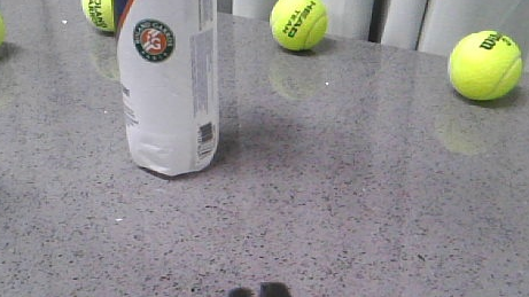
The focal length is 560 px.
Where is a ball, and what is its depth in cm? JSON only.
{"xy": [485, 62], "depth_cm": 53.7}
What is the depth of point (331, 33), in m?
0.722
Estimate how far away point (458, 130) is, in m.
0.524
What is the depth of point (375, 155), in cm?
48.5
